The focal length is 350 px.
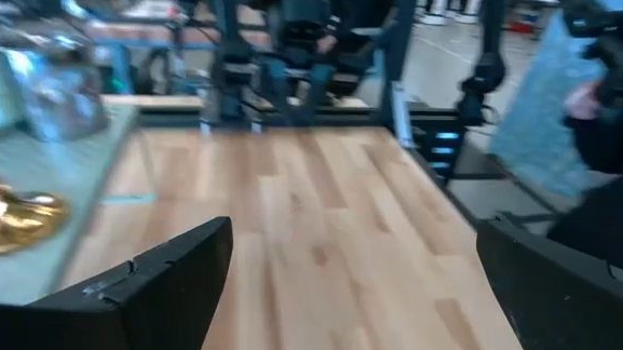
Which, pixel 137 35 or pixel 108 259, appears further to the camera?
pixel 137 35

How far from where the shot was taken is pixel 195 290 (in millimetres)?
84

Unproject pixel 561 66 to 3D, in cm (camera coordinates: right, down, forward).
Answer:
(165.0, -71.5, 223.0)

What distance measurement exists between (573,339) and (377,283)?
383 millimetres

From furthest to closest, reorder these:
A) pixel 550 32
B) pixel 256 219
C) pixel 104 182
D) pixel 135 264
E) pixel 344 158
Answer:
pixel 550 32 → pixel 344 158 → pixel 256 219 → pixel 104 182 → pixel 135 264

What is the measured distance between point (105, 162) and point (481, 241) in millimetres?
351

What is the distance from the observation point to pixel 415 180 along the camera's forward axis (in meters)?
0.652

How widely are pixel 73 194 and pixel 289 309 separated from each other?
0.241 metres

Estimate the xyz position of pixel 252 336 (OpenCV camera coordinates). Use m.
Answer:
(-0.062, 0.168, 0.363)

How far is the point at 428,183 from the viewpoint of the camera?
2.137 ft

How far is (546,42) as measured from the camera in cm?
231.6

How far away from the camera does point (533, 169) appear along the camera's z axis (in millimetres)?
2545

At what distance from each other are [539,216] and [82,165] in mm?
2410

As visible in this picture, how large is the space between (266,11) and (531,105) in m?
2.621

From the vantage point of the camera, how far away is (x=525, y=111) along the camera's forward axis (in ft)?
8.370

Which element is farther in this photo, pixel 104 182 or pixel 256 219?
pixel 256 219

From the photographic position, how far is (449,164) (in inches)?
37.08

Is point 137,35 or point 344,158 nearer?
point 344,158

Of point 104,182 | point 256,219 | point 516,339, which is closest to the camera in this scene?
point 104,182

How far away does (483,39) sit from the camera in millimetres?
823

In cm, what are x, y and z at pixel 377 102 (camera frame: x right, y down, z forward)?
(16.4, -18.1, 86.7)

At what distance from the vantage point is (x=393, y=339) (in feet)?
1.210

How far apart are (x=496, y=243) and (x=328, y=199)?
49.0 centimetres
